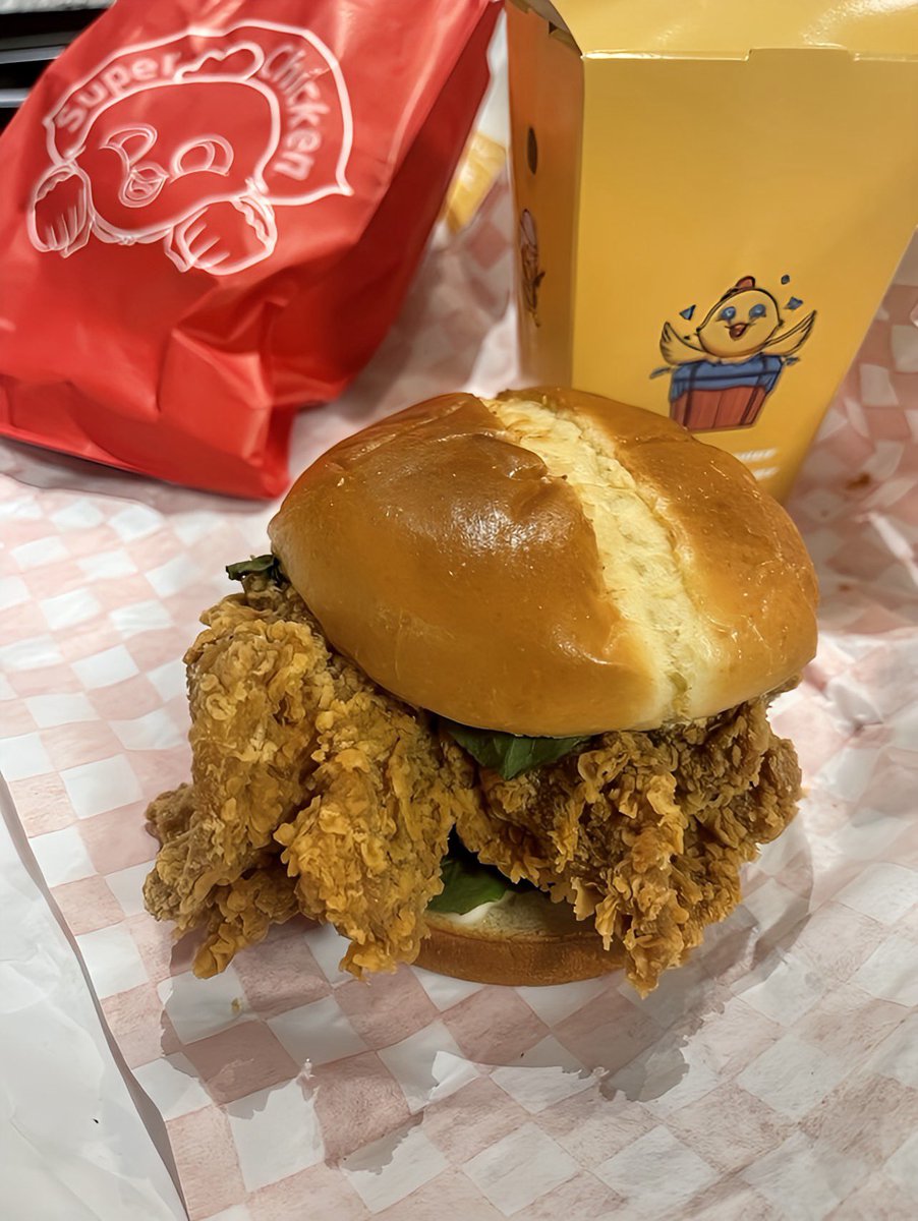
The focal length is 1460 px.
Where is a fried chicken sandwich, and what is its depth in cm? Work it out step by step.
Pixel: (492, 697)
Endpoints: (151, 908), (785, 517)
Size in pixels = √((785 − 151)² + (908 − 517)²) = 745 px
Real size ≈ 15.1 cm
Distance = focal length × real size / size in pixels = 1460 × 15.1 / 745 = 29.6 cm
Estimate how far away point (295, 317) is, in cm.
44.4
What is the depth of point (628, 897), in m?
0.286
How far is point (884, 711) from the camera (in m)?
0.390
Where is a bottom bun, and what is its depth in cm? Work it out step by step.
Pixel: (515, 942)
Endpoints: (422, 942), (620, 950)
Size in pixels = √((620 − 422)² + (950 − 942)²) = 198 px
Real size ≈ 4.3 cm
Distance = focal length × real size / size in pixels = 1460 × 4.3 / 198 = 31.7 cm
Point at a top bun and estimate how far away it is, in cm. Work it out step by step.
Pixel: (551, 564)
Endpoints: (273, 520), (814, 608)
Size in pixels = √((814 − 273)² + (608 − 520)²) = 548 px
Real size ≈ 11.1 cm
Distance = focal length × real size / size in pixels = 1460 × 11.1 / 548 = 29.6 cm
